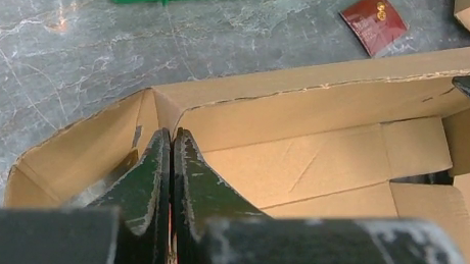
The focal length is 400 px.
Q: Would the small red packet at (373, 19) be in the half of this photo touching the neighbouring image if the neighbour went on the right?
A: yes
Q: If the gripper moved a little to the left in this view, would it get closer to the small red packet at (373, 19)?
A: no
